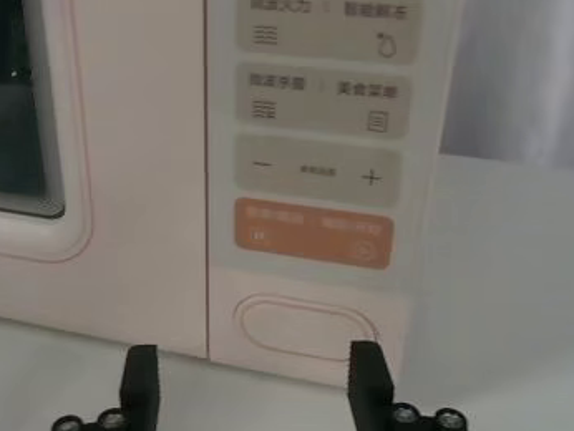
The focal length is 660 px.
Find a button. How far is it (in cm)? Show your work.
Pixel: (287, 166)
Edges: (235, 159), (400, 181)
Apparent size = sqrt((400 - 235)^2 + (181 - 159)^2) = 166 px
Real size: about 5.8 cm
Depth = focal length * real size / apparent size = 660 * 5.8 / 166 = 23.1 cm
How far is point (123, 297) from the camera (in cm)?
28.2
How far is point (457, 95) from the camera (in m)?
0.564
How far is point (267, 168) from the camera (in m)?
0.235
